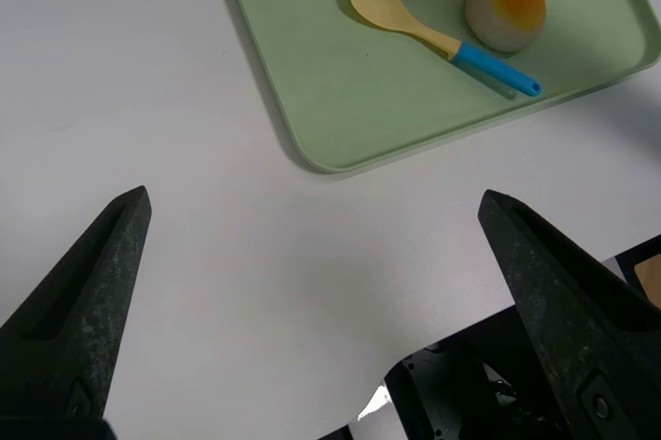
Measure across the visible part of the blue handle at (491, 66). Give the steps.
Physical size ≈ 7.5 cm
Edges: (458, 52), (541, 88)
Size in the image = sqrt((541 - 458)^2 + (88 - 52)^2) = 90 px
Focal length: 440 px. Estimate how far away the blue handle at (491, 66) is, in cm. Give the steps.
Depth = focal length * physical size / size in the image = 440 * 7.5 / 90 = 36.7 cm
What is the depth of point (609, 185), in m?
0.381
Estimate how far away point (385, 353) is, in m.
0.319
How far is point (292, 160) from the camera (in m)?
0.330
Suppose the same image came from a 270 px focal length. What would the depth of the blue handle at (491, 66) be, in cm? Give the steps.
Depth = focal length * physical size / size in the image = 270 * 7.5 / 90 = 22.5 cm
